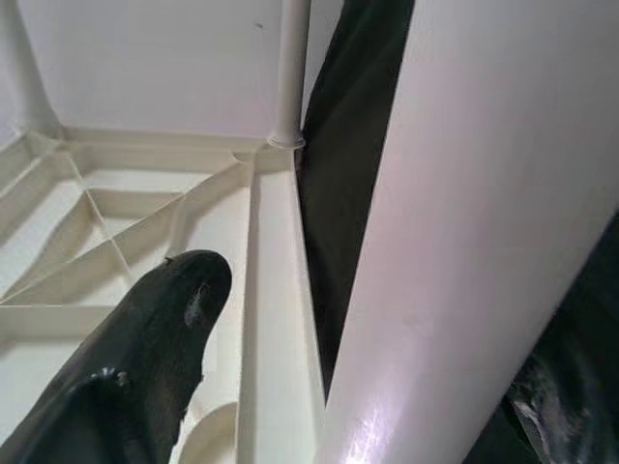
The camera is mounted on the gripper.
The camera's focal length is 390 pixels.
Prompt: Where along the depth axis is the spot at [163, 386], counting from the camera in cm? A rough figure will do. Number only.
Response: 7

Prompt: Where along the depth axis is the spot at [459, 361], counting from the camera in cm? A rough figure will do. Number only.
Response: 7

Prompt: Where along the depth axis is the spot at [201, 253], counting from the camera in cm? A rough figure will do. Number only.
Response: 9

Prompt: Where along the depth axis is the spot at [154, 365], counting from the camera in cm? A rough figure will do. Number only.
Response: 6

